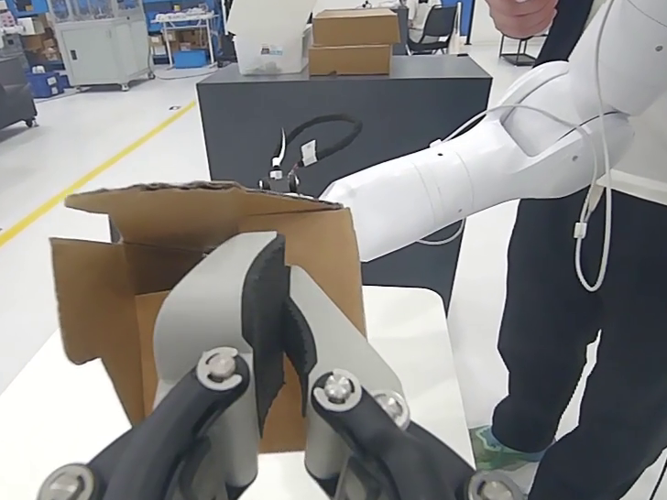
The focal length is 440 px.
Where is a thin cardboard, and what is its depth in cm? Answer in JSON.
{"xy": [372, 26], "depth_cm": 105.6}
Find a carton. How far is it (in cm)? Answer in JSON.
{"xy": [112, 288], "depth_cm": 14.9}
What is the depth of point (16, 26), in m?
5.00
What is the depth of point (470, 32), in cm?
548.3
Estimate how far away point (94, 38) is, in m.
5.16
